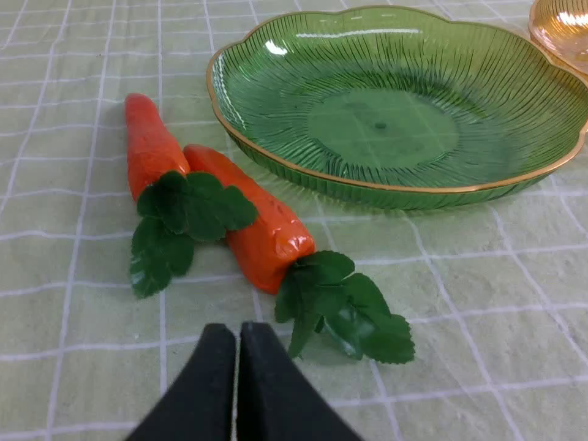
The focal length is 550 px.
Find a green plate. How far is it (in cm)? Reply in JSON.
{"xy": [407, 109], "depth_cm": 41.5}
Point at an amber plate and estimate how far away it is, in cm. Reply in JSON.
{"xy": [570, 23], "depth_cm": 46.7}
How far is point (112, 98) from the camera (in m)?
0.437
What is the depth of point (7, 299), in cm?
28.3
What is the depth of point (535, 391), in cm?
24.1
